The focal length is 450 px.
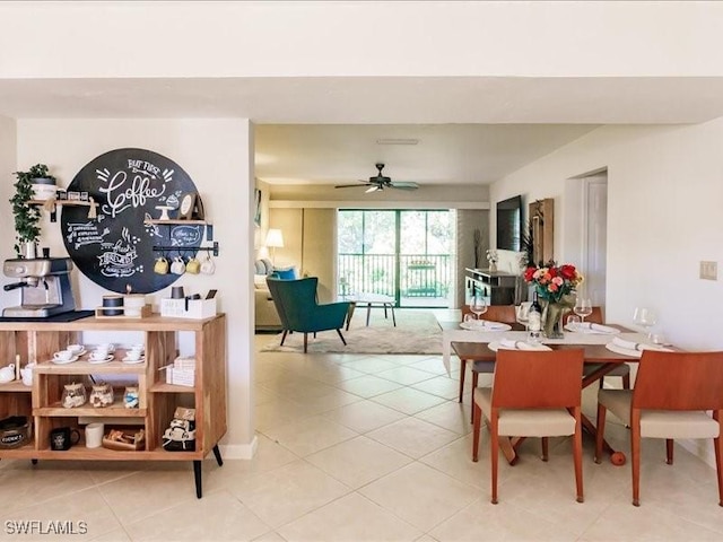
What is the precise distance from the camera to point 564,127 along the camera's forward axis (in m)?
4.06

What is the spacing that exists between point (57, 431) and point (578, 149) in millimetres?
4843

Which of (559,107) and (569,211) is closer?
(559,107)

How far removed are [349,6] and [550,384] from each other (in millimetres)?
2004

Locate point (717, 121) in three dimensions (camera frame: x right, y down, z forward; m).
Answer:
(2.07, -0.87, 2.61)

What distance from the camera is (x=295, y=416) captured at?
3.41 m

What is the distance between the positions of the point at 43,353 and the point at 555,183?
16.4 ft

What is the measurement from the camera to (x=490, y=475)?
2.49m

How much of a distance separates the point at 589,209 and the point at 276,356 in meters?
3.78

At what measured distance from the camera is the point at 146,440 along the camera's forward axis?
237 centimetres

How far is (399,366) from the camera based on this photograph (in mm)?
4715

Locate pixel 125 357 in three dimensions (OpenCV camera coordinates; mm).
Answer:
(-1293, 475, 2465)

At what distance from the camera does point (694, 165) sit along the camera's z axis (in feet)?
9.21

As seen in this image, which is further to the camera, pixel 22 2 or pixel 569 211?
pixel 569 211

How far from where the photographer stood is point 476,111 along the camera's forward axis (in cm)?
240

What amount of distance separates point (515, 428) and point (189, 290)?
198cm

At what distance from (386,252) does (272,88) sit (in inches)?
275

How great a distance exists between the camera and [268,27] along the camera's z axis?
1958 millimetres

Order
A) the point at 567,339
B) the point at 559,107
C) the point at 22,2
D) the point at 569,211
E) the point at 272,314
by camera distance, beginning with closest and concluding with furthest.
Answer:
the point at 22,2 → the point at 559,107 → the point at 567,339 → the point at 569,211 → the point at 272,314

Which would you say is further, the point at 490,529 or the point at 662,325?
the point at 662,325

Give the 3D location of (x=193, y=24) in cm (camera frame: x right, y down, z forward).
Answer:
(-74, -108, 197)

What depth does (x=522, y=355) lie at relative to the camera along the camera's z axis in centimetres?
219

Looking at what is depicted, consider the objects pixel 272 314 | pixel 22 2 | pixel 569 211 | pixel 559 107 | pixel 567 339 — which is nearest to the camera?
pixel 22 2
